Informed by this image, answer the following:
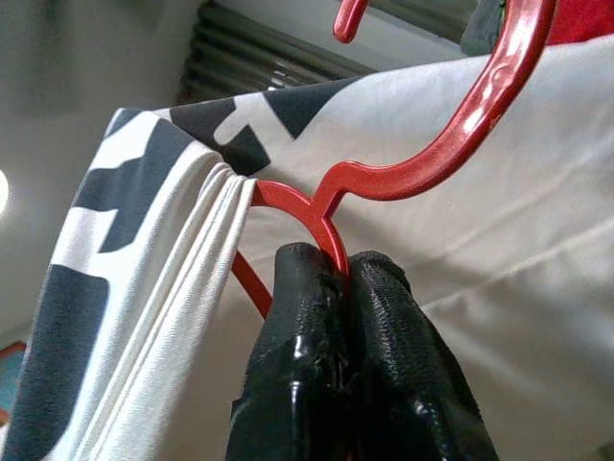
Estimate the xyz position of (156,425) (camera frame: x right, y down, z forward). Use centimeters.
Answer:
(-3.9, 5.1, 10.0)

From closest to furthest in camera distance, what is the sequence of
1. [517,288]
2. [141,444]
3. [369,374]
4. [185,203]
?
[369,374], [141,444], [185,203], [517,288]

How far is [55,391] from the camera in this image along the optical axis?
0.137 metres

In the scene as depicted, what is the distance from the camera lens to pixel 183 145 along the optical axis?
149mm

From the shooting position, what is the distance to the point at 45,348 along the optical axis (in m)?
0.147

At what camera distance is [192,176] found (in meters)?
0.138

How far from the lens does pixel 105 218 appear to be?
0.167 meters

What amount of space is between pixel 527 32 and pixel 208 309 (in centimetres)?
10.0

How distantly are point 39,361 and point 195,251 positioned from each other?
0.081 meters

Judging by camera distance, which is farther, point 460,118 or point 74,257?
point 74,257

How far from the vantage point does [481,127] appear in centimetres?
7.1

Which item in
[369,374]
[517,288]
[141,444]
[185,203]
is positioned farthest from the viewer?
[517,288]

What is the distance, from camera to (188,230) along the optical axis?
126 millimetres

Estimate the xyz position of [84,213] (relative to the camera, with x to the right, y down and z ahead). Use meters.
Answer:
(-0.101, -0.006, 0.174)

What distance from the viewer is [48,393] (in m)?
0.137

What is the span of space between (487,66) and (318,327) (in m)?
0.057

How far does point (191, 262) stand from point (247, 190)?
0.029 metres

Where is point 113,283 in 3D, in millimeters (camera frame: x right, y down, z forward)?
(-71, 21, 141)

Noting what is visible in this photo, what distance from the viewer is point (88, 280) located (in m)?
0.154

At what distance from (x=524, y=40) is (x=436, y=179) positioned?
0.028m

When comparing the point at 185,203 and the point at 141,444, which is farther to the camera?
the point at 185,203

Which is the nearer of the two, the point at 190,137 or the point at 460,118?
the point at 460,118

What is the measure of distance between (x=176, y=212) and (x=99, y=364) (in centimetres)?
5.4
